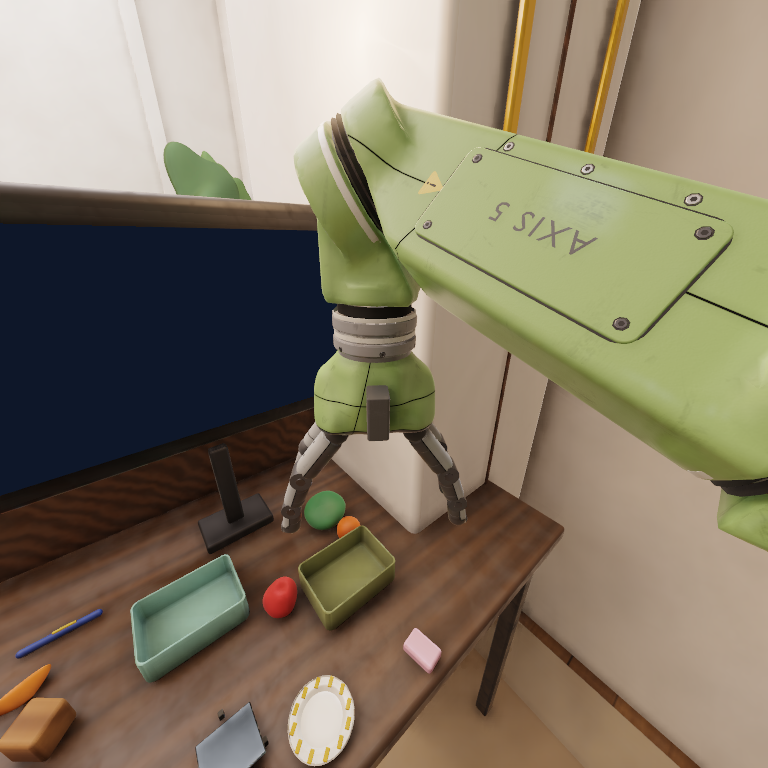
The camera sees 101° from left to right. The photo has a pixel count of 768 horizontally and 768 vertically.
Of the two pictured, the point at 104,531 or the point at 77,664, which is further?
the point at 104,531

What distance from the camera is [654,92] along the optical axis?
1.917 ft

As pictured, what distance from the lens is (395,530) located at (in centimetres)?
61.2

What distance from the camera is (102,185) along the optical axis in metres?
1.724

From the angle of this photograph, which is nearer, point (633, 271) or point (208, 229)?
point (633, 271)

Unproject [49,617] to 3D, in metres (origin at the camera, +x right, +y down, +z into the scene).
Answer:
(-0.496, 0.346, 0.468)

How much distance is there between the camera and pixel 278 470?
767mm

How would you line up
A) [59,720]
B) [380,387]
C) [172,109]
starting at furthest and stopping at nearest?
[172,109] → [59,720] → [380,387]

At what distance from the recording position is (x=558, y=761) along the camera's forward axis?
82.9 cm

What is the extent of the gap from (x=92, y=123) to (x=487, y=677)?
9.474 feet

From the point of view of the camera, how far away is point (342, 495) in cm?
69.4

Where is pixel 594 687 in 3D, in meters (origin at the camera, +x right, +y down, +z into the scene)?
(0.657, 0.948, 0.986)

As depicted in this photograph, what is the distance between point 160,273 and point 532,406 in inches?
30.29

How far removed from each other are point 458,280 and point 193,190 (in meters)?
2.143

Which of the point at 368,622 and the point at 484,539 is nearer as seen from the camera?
the point at 368,622

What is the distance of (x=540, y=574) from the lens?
1.077m

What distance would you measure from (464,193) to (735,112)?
30.25 inches

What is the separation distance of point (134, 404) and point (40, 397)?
0.293 feet

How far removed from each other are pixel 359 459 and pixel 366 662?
0.340 metres

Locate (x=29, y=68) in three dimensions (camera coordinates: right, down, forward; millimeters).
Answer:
(-1637, -1457, 1458)

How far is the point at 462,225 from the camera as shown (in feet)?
0.412

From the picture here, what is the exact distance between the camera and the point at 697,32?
1.735ft

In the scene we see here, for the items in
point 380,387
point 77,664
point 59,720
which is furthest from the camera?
point 77,664
